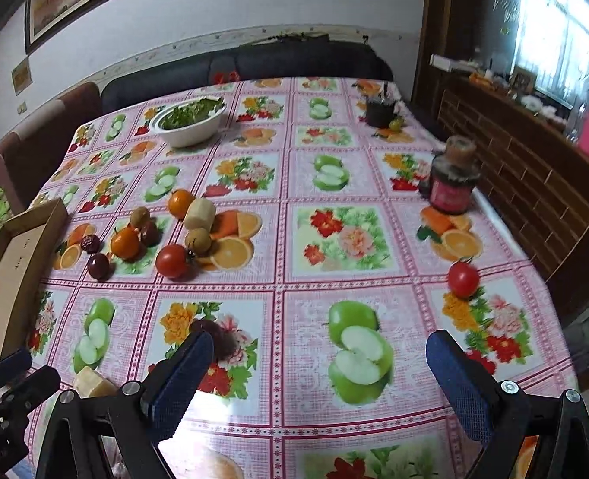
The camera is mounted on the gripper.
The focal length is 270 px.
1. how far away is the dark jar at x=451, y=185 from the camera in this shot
roughly 10.0 inches
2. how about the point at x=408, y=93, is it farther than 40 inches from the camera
yep
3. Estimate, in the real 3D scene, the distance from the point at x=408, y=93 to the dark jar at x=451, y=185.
roughly 66.8 inches
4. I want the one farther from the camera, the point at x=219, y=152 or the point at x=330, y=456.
the point at x=219, y=152
